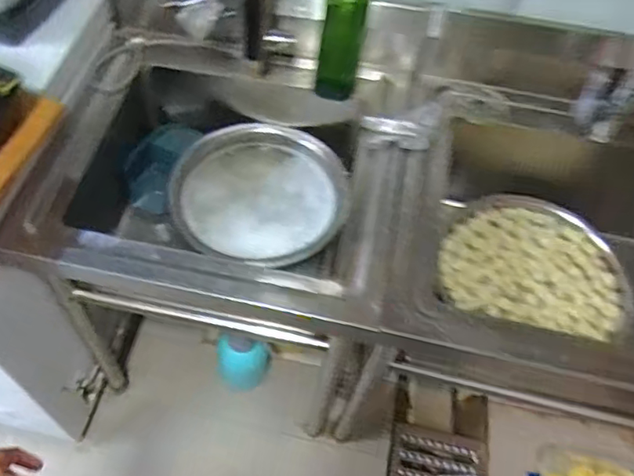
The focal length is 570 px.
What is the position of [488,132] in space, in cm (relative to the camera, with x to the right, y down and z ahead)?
(35.7, -22.1, 124.1)

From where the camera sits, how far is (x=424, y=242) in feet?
3.082

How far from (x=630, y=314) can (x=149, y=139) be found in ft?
3.312

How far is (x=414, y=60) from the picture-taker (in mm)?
1148

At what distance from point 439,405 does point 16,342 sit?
1.186 metres

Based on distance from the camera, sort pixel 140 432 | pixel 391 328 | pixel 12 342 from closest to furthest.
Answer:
1. pixel 391 328
2. pixel 12 342
3. pixel 140 432

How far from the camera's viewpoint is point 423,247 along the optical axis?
3.074 feet

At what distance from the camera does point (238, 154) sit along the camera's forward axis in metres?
1.216

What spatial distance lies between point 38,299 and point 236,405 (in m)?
0.686

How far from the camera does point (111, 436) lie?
59.76 inches

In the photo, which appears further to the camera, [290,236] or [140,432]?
[140,432]

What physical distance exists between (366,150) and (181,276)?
1.299 feet

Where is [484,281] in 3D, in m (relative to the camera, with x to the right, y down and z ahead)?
(0.314, 0.082, 1.111)

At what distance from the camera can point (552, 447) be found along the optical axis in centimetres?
161.7

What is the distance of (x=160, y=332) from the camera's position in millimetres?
1627

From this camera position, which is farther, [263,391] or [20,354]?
[263,391]

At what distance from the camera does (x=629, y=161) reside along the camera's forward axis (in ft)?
4.973

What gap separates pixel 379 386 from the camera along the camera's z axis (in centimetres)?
156.7

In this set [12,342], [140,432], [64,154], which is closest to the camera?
[64,154]

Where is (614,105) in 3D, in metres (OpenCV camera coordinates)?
(0.526, -0.235, 1.073)

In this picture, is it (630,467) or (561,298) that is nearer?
(561,298)

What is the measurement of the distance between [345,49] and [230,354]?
0.814m

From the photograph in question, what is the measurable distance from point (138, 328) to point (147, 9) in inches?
35.41
